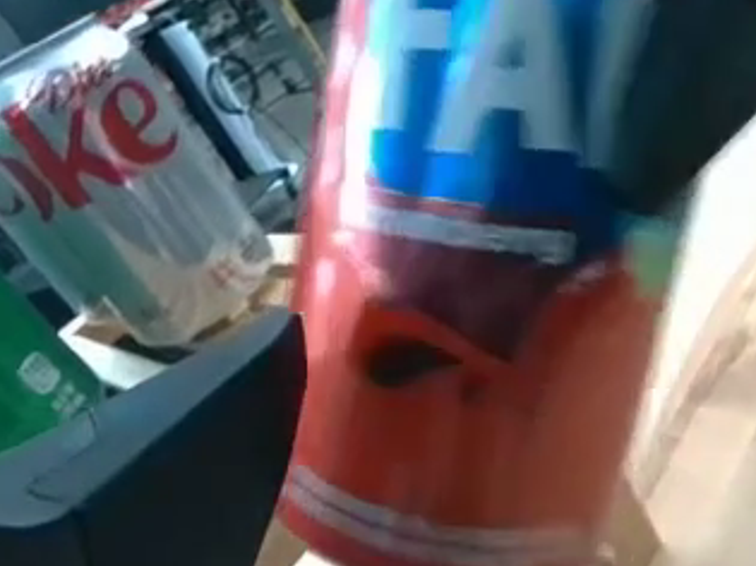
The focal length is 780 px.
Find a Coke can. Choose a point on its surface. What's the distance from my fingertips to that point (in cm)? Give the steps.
Where the fingertips would meet: pixel (559, 349), depth: about 11.0 cm
Coke can: pixel (66, 135), depth: about 26.3 cm
Forward = object depth - fingertip depth = 26.3 - 11.0 = 15.3 cm
Right of the fingertips: about -15.3 cm
Down from the fingertips: about -4.6 cm
Straight-line distance = sqrt(forward^2 + right^2 + down^2) = sqrt(15.3^2 + (-15.3)^2 + (-4.6)^2) = 22.1 cm
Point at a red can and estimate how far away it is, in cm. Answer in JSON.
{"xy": [483, 288], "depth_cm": 10.9}
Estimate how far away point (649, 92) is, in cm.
10.2
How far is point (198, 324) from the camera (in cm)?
30.1
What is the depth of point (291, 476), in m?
0.13
